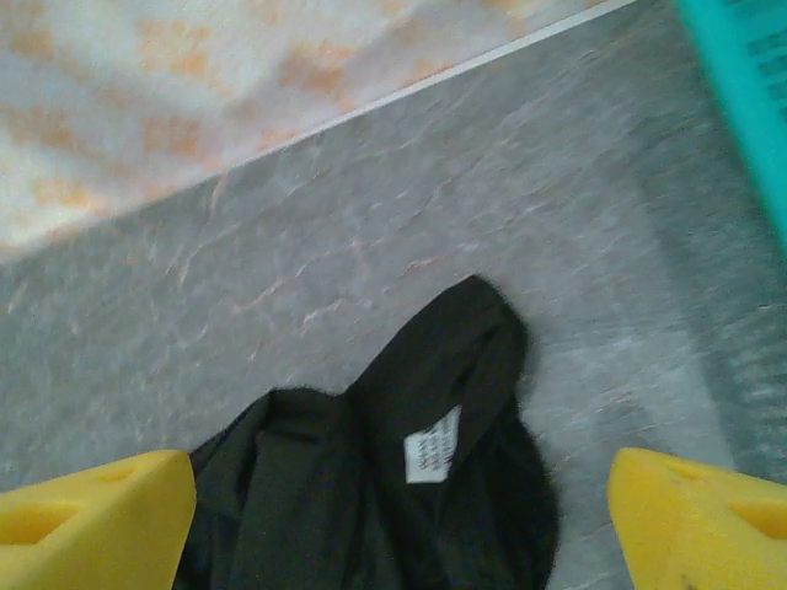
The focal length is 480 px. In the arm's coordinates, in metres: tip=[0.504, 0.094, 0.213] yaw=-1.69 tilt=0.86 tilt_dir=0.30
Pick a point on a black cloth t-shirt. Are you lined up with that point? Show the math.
Black cloth t-shirt: at (406, 482)
Going straight down, the gripper lands at: (551, 454)
Gap right in the image: about -0.076 m
Gap up in the image: about -0.014 m
Image right, in the arm's axes = (cos(yaw), sin(yaw)) = (cos(-1.69), sin(-1.69)) = (-0.119, -0.993)
Image up, in the arm's axes = (-sin(yaw), cos(yaw)) = (0.993, -0.119)
Move = gap right * image right + gap up * image up = -0.076 * (-0.119, -0.993) + (-0.014) * (0.993, -0.119) = (-0.005, 0.077) m
Target = tip + move = (0.504, 0.094) + (-0.005, 0.077) = (0.499, 0.171) m
Length of the move = sqrt((-0.005)^2 + 0.077^2) = 0.077 m
Lined up (within 0.02 m)? 0.077 >= 0.02, so no
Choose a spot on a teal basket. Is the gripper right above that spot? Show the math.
Teal basket: at (739, 36)
Going straight down, the gripper lands at: (551, 454)
Gap right in the image: about 0.096 m
Gap up in the image: about 0.142 m
Image right, in the arm's axes = (cos(yaw), sin(yaw)) = (cos(-1.69), sin(-1.69)) = (-0.119, -0.993)
Image up, in the arm's axes = (-sin(yaw), cos(yaw)) = (0.993, -0.119)
Move = gap right * image right + gap up * image up = 0.096 * (-0.119, -0.993) + 0.142 * (0.993, -0.119) = (0.130, -0.112) m
Target = tip + move = (0.504, 0.094) + (0.130, -0.112) = (0.634, -0.018) m
Length of the move = sqrt(0.130^2 + (-0.112)^2) = 0.172 m
Lined up (within 0.02 m)? 0.172 >= 0.02, so no
